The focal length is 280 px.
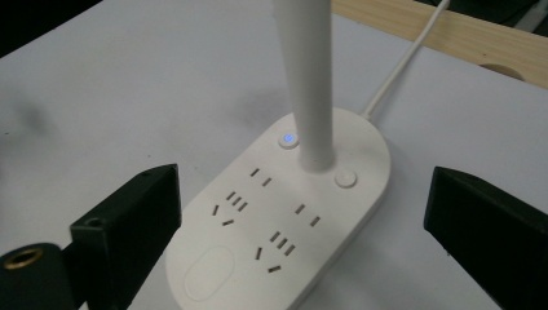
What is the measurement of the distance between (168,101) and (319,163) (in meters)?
0.20

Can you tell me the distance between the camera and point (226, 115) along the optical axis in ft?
0.92

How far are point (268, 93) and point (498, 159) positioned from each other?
0.20 m

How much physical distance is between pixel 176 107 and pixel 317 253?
0.22 metres

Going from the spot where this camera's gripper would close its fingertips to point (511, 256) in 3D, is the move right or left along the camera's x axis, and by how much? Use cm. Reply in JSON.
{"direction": "right", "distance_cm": 4.9}

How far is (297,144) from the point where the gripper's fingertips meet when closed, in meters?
0.10

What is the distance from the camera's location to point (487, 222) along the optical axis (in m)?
0.07

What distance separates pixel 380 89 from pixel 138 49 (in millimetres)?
314

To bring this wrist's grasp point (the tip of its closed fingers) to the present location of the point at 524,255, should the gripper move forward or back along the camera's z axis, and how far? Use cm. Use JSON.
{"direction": "back", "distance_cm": 4.8}

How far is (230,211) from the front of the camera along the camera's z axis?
193 mm

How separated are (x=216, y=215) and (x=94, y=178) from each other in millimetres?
156

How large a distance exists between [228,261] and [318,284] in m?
0.06

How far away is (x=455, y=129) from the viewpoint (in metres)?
0.23

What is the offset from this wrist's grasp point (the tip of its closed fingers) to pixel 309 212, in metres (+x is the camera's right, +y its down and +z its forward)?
(0.014, 0.031, 0.070)

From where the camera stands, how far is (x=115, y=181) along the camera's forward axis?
0.26m

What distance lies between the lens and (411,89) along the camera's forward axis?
25.6cm

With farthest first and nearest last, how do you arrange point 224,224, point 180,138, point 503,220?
point 180,138 → point 224,224 → point 503,220

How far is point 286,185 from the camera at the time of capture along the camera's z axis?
7.68 inches

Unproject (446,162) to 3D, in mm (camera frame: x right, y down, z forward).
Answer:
(133, 6, 214)

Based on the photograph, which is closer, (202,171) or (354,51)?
(202,171)

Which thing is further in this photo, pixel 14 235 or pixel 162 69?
pixel 162 69

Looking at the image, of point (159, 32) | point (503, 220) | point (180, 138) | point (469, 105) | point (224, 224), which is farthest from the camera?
point (159, 32)

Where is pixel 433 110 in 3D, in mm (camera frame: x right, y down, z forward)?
(138, -38, 240)

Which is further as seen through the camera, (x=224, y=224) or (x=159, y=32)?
(x=159, y=32)

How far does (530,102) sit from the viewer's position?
226mm

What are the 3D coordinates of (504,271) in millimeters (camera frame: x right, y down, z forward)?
(57, 29, 69)

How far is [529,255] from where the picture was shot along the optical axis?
0.208ft
